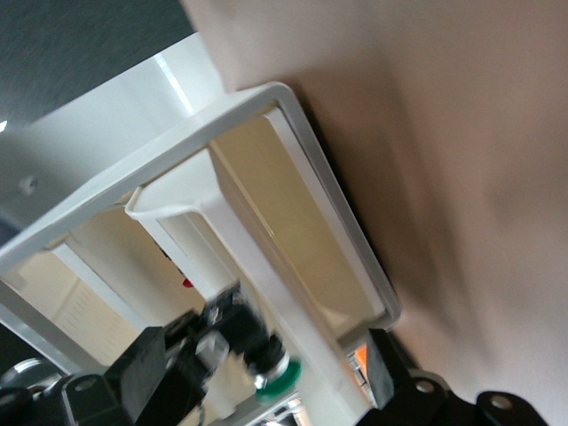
Which sits closer to the camera, pixel (x=495, y=208) or pixel (x=366, y=68), in this frame?
=> pixel (x=495, y=208)
Which sits closer to the camera, pixel (x=455, y=169) or pixel (x=551, y=260), in this frame?
=> pixel (x=551, y=260)
Which sits closer to the camera, pixel (x=303, y=289) or pixel (x=131, y=281), in this frame?
=> pixel (x=303, y=289)
